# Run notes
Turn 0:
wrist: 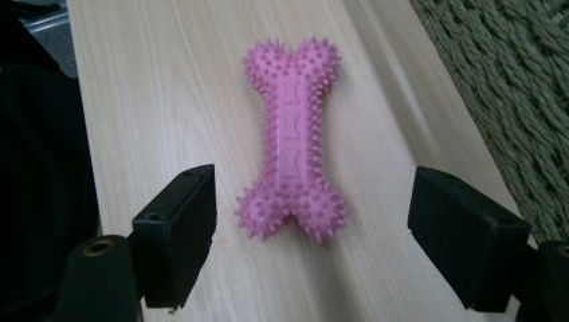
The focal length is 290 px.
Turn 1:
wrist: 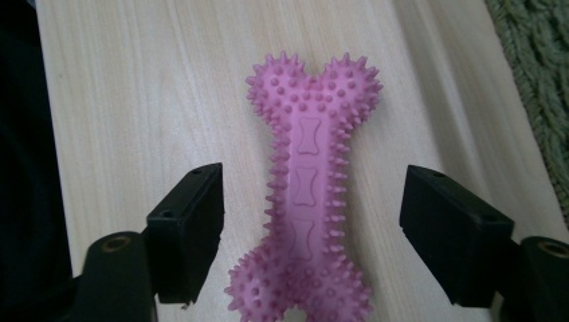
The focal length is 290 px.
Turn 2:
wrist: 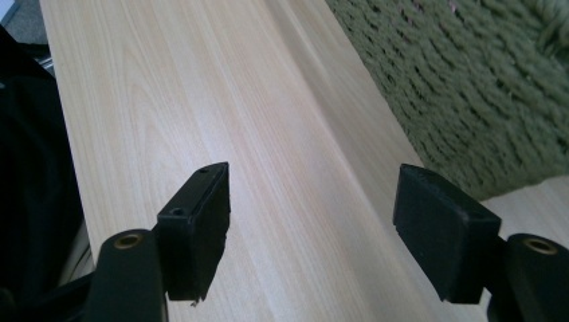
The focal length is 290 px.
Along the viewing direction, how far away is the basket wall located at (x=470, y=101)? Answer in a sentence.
The z-distance from the camera to the basket wall located at (x=470, y=101) is 4.6in.
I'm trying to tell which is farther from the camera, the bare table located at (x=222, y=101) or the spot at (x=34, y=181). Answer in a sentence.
Between the spot at (x=34, y=181) and the bare table located at (x=222, y=101), the one that lies farther from the camera is the spot at (x=34, y=181).
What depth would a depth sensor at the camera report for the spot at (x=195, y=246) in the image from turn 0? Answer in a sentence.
The distance from the camera to the spot at (x=195, y=246) in the image from turn 0 comes out to 3.1in.
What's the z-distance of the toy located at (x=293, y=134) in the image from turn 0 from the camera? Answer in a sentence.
The distance from the camera to the toy located at (x=293, y=134) in the image from turn 0 comes out to 6.1in.
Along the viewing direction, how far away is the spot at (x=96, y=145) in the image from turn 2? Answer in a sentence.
The spot at (x=96, y=145) in the image from turn 2 is at a depth of 9.2in.
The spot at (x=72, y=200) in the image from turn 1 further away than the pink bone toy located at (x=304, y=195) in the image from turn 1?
yes
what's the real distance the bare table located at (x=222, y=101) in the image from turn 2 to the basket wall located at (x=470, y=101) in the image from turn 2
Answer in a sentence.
As the crow flies, the bare table located at (x=222, y=101) in the image from turn 2 to the basket wall located at (x=470, y=101) in the image from turn 2 is 6.5in.
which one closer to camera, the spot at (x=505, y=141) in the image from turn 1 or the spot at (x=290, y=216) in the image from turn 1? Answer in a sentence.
Between the spot at (x=505, y=141) in the image from turn 1 and the spot at (x=290, y=216) in the image from turn 1, the one more in the foreground is the spot at (x=290, y=216) in the image from turn 1.
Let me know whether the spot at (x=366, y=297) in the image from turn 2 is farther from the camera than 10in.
no
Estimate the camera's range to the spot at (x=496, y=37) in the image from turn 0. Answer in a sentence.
Judging by eye, the spot at (x=496, y=37) in the image from turn 0 is 5.7in from the camera.
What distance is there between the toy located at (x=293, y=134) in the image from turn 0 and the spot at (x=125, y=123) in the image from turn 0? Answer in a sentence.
The distance of the toy located at (x=293, y=134) in the image from turn 0 from the spot at (x=125, y=123) in the image from turn 0 is about 4.8in.
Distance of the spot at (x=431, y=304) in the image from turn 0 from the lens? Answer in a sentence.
The distance from the camera to the spot at (x=431, y=304) in the image from turn 0 comes out to 6.0in.
